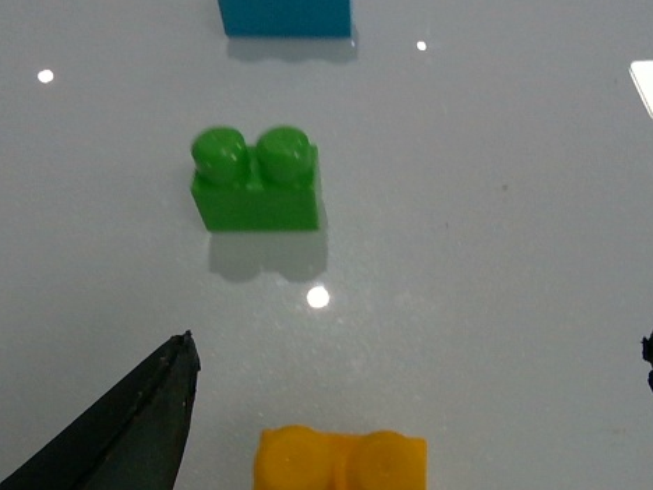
- To get the green brick at (256,182) sharp after focusing on the yellow block at (341,478), would the focus have to move farther out?
= yes
- Suppose the picture is rotated 360 degrees. Which side of the gripper would the green brick at (256,182) then be on, left or right?
= left
- Would it be a mistake to say the green brick at (256,182) is farther from the camera than the yellow block at (341,478)?
= no
